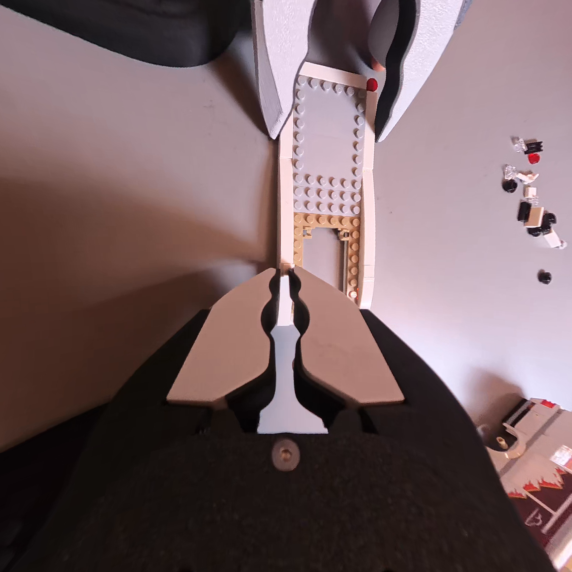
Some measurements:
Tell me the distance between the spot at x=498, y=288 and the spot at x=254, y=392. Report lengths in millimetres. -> Just about 237 millimetres.
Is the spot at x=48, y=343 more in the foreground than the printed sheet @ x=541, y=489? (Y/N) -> Y
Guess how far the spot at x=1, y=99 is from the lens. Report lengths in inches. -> I'd say 4.6 inches.
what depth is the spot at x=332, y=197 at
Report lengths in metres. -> I'd estimate 0.154 metres.
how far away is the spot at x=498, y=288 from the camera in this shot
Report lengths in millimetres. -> Roughly 206 millimetres.
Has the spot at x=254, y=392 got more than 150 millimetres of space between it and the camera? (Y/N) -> N
